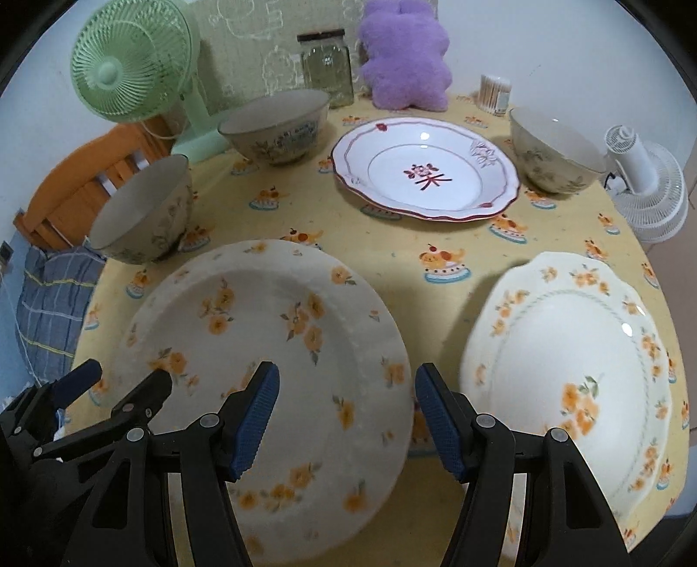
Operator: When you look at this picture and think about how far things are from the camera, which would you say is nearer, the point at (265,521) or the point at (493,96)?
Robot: point at (265,521)
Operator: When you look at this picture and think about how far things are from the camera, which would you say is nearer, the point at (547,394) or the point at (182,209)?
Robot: point at (547,394)
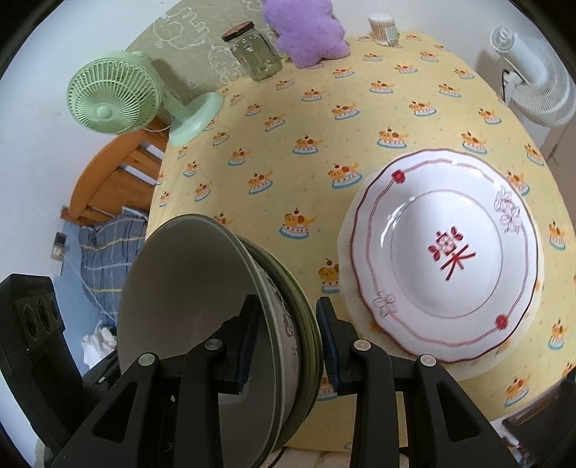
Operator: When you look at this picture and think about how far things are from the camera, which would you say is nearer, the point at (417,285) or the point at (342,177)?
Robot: point at (417,285)
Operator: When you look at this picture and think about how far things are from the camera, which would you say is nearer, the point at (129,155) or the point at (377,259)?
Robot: point at (377,259)
